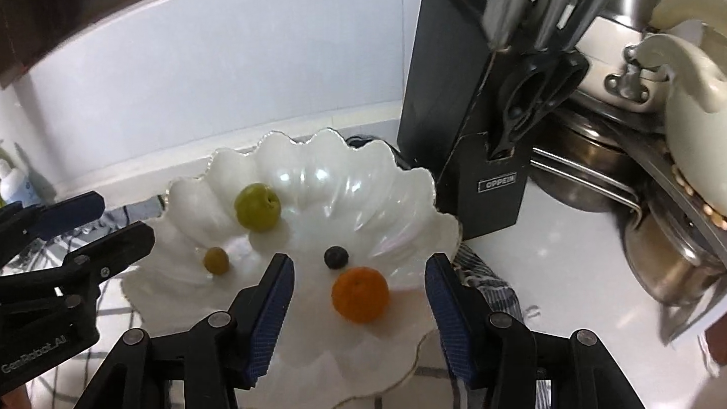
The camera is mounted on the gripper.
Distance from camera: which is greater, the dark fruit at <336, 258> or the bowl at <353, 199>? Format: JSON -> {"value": "bowl"}
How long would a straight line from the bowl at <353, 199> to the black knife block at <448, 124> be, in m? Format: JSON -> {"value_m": 0.129}
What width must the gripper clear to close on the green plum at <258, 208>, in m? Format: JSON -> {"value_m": 0.048}
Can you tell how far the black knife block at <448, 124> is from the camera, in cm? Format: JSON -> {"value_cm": 23.5}
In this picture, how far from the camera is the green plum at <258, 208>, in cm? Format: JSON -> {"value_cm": 29.1}
